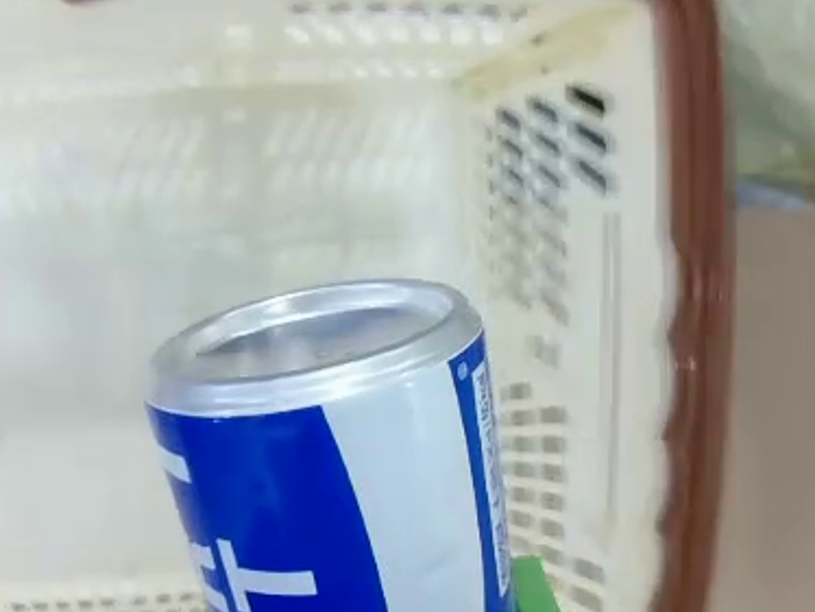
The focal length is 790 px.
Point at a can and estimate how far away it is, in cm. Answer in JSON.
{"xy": [321, 414], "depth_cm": 9.5}
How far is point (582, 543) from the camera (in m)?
0.27
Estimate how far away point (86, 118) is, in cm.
32.3
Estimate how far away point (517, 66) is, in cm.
27.7
